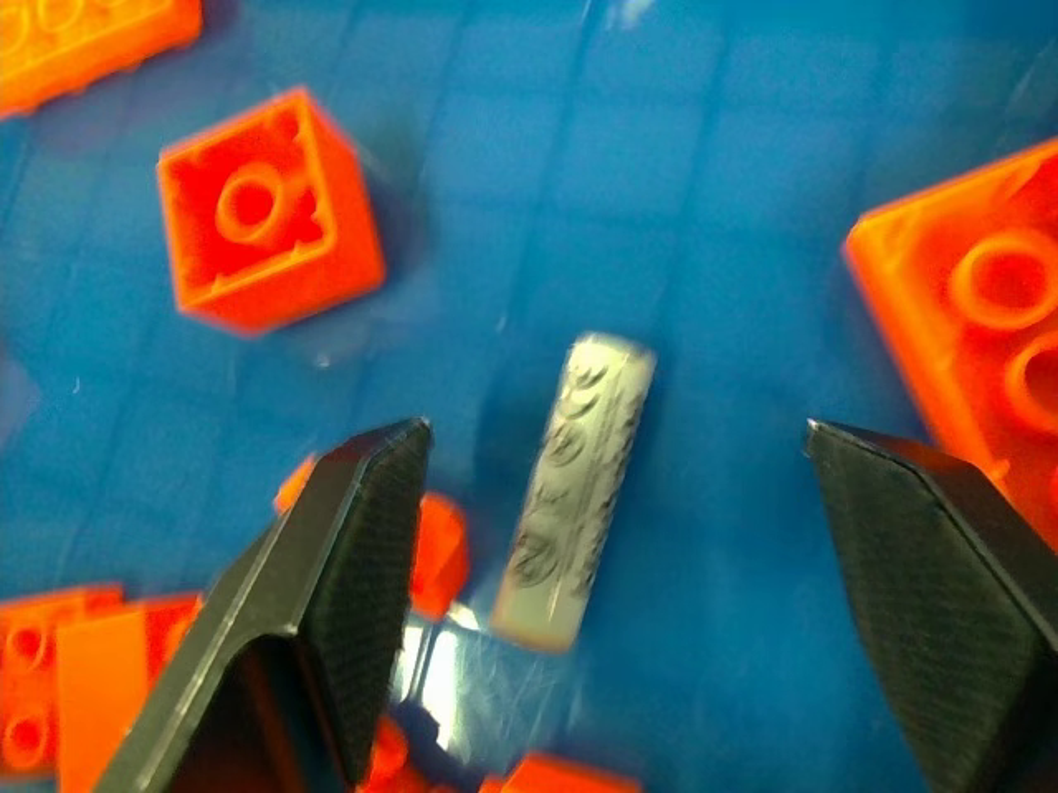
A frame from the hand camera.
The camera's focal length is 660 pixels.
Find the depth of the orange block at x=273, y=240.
0.121 m
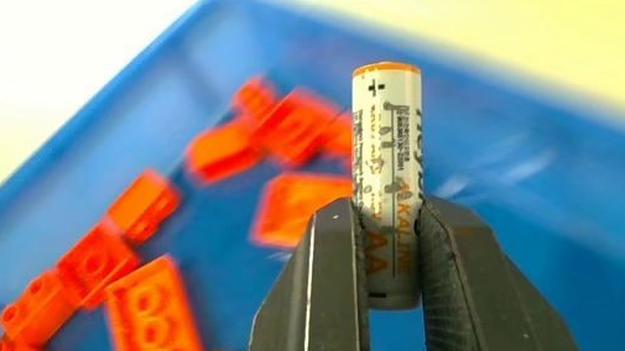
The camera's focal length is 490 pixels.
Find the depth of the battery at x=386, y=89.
0.095 m
